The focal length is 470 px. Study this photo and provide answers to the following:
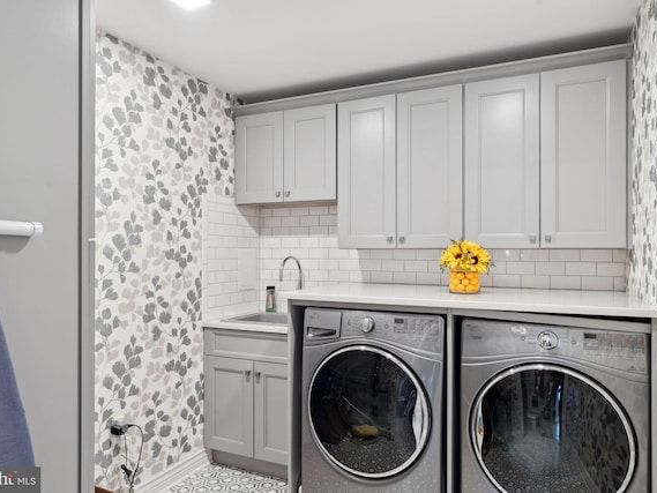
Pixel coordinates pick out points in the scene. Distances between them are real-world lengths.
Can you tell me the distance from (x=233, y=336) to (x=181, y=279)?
485 millimetres

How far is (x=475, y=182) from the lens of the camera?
2.67 meters

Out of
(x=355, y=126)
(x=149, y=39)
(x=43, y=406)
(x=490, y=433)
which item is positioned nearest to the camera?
(x=43, y=406)

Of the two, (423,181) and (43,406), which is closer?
(43,406)

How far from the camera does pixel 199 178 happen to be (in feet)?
10.1

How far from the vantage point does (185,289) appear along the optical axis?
2.97 m

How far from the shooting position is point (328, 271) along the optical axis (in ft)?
11.3

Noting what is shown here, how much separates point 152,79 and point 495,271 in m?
2.36

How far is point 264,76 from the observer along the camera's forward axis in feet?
10.0

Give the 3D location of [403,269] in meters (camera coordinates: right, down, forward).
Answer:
(0.51, 0.16, 3.21)

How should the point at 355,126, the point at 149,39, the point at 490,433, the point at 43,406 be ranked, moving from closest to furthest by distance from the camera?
the point at 43,406
the point at 490,433
the point at 149,39
the point at 355,126

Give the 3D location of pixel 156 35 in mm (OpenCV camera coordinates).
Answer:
(-899, -1105, 2470)

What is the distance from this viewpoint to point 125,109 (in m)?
2.55

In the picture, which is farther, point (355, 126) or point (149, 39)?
point (355, 126)

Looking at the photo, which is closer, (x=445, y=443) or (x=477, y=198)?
(x=445, y=443)

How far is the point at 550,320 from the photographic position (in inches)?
79.1

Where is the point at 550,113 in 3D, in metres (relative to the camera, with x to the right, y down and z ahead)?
(1.18, -0.70, 2.50)

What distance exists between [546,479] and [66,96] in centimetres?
222

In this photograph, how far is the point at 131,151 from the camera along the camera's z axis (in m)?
2.59

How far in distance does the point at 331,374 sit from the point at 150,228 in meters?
1.32

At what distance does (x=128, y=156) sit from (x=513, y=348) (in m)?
2.18

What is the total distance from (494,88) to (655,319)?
1.46 meters

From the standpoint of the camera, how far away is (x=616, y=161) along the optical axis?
2366 mm
